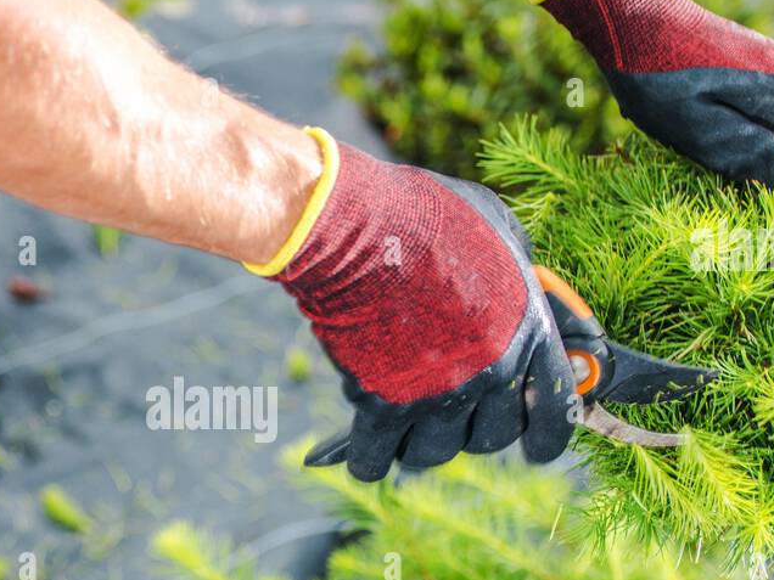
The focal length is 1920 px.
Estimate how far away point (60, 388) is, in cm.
147.1
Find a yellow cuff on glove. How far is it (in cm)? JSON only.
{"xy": [308, 206], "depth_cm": 89.4}
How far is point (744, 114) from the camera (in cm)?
93.8
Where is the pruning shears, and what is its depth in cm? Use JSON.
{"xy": [590, 376], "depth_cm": 92.4}
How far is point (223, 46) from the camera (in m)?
1.65
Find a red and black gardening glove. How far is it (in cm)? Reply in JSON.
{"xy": [712, 79], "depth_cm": 93.9}
